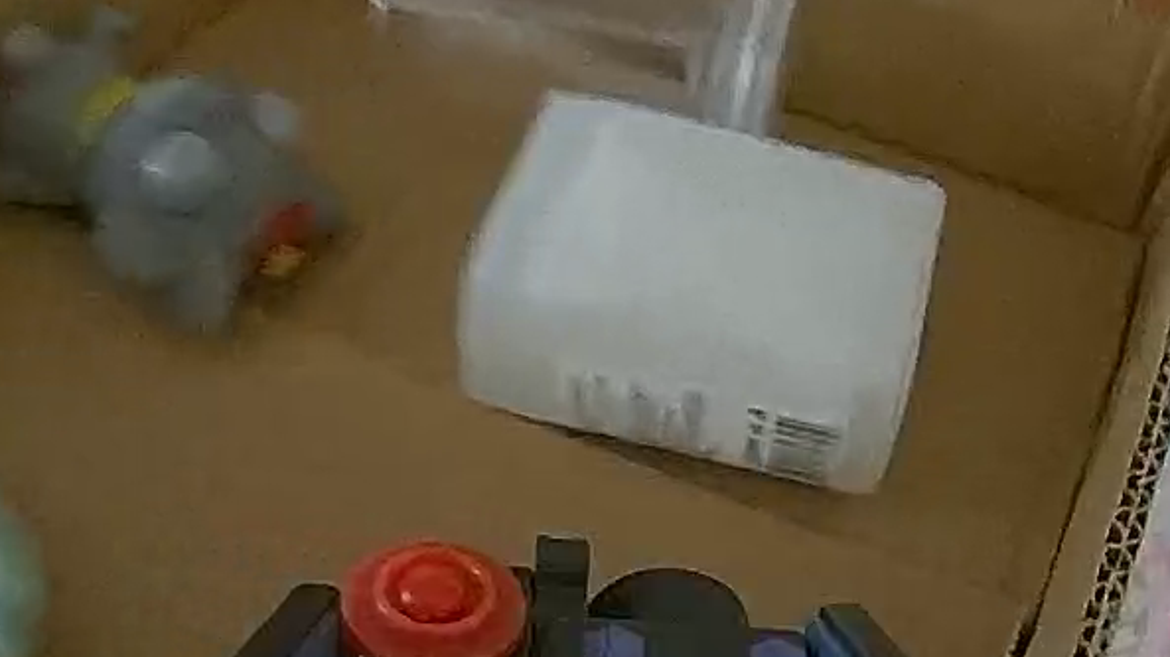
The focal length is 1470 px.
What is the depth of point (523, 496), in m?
0.281
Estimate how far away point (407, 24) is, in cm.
32.5
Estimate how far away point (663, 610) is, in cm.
13.1
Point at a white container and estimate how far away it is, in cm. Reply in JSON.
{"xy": [669, 283], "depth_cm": 27.0}
